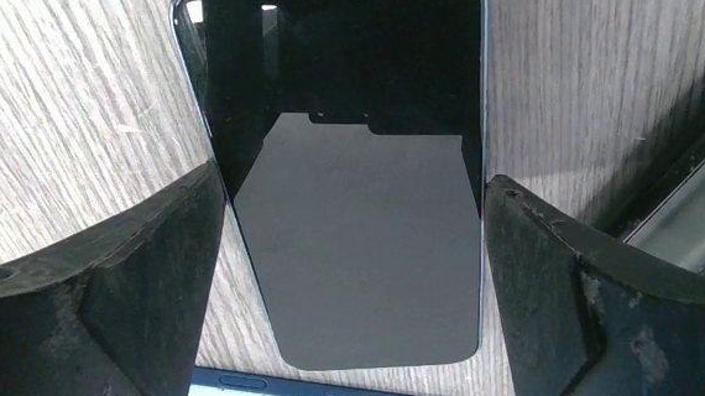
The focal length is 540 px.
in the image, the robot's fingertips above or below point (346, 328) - above
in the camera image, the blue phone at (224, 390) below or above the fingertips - below
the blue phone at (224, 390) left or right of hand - left
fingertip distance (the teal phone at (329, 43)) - 4.4 cm
